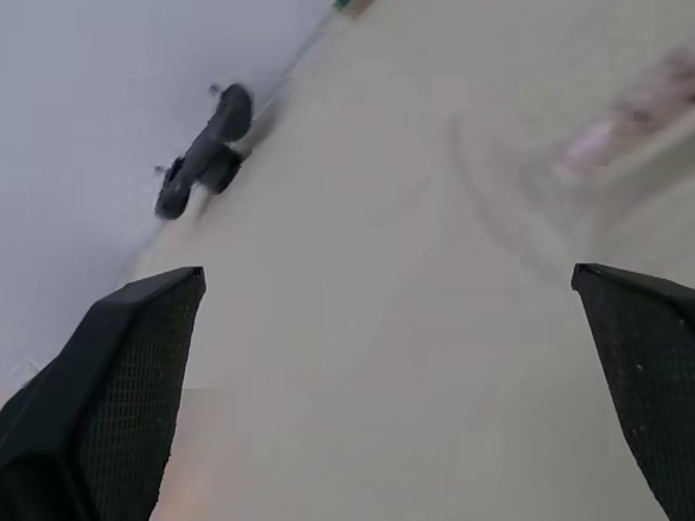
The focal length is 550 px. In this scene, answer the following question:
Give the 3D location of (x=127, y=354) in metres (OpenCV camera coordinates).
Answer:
(-0.027, 0.012, 0.068)

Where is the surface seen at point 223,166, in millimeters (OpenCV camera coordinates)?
(-149, -113, 653)

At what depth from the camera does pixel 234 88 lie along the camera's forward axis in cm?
61.3

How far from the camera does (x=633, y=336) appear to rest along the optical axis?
0.278 ft

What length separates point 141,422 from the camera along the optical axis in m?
0.072

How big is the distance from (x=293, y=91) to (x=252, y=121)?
0.092 meters

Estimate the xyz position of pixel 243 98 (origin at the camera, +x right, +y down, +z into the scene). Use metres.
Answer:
(-0.118, -0.183, 0.608)

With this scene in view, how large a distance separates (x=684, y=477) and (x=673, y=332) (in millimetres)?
19

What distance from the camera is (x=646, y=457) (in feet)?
0.268

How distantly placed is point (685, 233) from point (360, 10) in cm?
48.7

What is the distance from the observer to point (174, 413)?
8.6 cm

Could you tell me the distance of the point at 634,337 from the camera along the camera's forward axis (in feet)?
0.276

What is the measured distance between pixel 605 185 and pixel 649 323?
131mm

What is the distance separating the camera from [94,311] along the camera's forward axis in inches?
2.92

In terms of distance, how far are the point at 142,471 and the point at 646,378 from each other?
0.234 feet

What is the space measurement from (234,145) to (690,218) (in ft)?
1.893

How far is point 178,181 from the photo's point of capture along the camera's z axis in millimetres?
670

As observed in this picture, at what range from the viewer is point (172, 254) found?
70.6 centimetres
